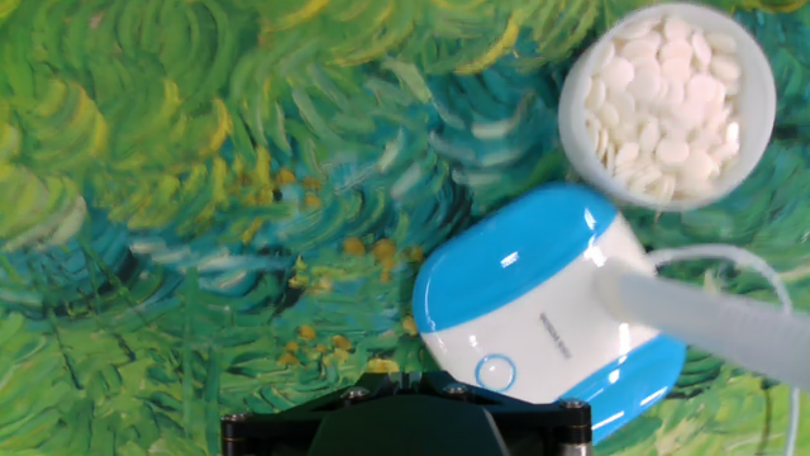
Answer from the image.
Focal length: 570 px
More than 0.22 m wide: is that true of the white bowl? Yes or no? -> no
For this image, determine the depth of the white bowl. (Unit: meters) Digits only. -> 0.373
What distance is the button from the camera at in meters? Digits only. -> 0.381
